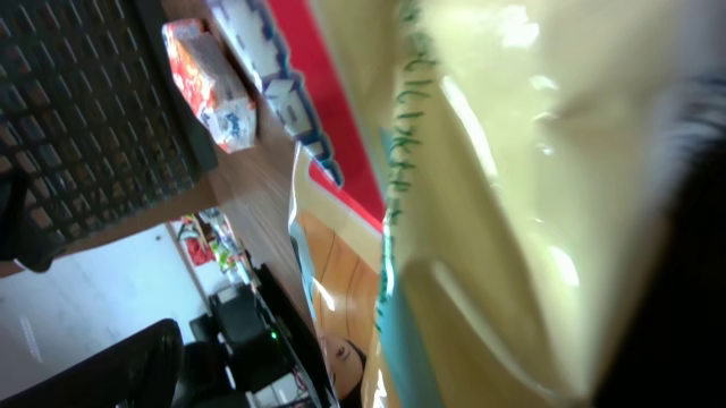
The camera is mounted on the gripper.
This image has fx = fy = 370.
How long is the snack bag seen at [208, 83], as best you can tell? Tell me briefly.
Probably 11.6 cm.

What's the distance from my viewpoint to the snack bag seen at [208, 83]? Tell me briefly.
23.7 cm.

